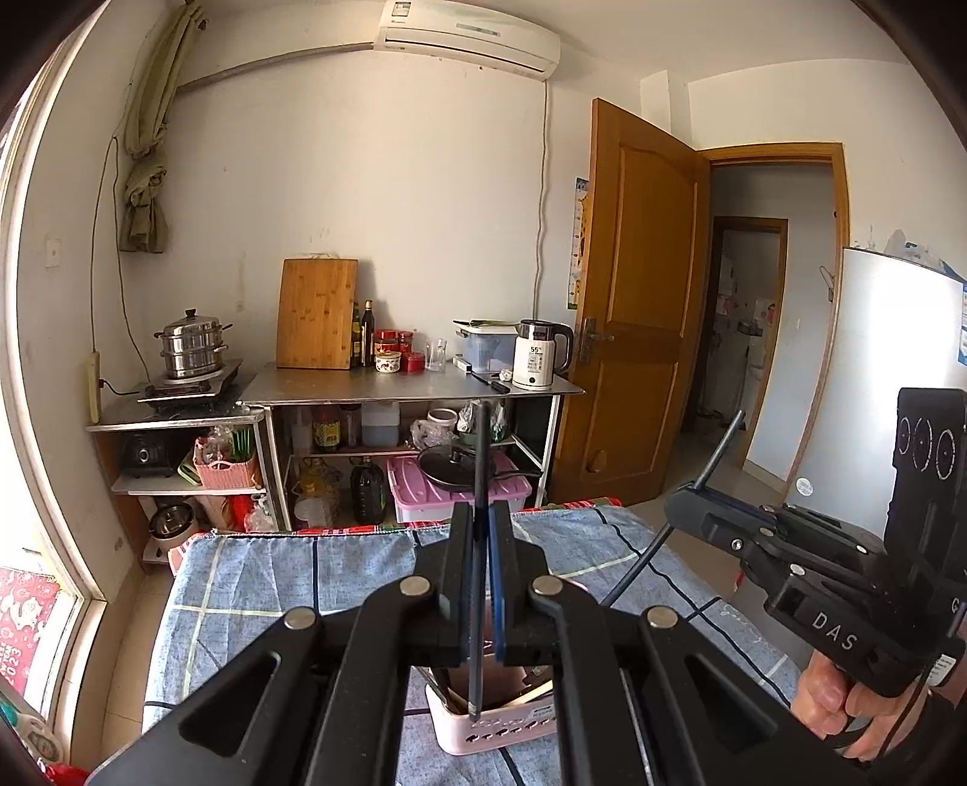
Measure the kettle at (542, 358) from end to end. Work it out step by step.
Actual size ≈ 24.0 cm
Edges: (539, 389), (546, 322)
Size in pixels = √((546 - 539)² + (389 - 322)²) = 67 px
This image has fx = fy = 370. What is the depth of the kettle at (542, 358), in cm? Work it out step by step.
Depth = focal length × actual size / size in pixels = 370 × 24.0 / 67 = 132.5 cm
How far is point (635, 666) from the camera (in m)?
0.062
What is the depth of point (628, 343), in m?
1.511
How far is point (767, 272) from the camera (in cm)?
241.6
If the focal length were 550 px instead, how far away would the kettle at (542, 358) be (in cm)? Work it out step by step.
Depth = focal length × actual size / size in pixels = 550 × 24.0 / 67 = 197.0 cm
